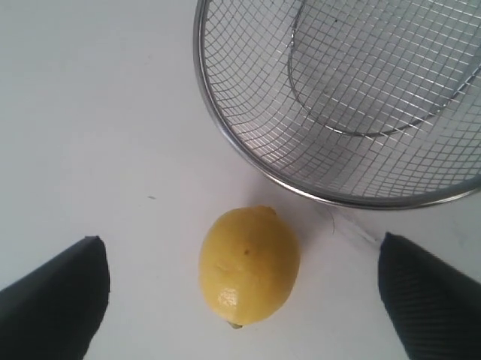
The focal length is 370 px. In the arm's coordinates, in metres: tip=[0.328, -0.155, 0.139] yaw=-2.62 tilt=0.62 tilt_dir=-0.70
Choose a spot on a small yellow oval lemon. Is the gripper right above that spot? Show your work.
Small yellow oval lemon: pixel (249, 265)
Spot straight below the gripper: (278, 255)
Gap right in the picture ≈ -0.014 m
Gap up in the picture ≈ -0.005 m
Picture right, in the arm's axes = (cos(yaw), sin(yaw)) = (cos(-2.62), sin(-2.62)) = (-0.867, -0.498)
Picture up, in the arm's axes = (-sin(yaw), cos(yaw)) = (0.498, -0.867)
Move = gap right × picture right + gap up × picture up = -0.014 × (-0.867, -0.498) + (-0.005) × (0.498, -0.867) = (0.010, 0.011) m
Target = tip + move = (0.328, -0.155) + (0.010, 0.011) = (0.338, -0.144) m
Length of the move = √(0.010² + 0.011²) = 0.015 m
Lined up (within 0.02 m)? 0.015 < 0.02, so yes
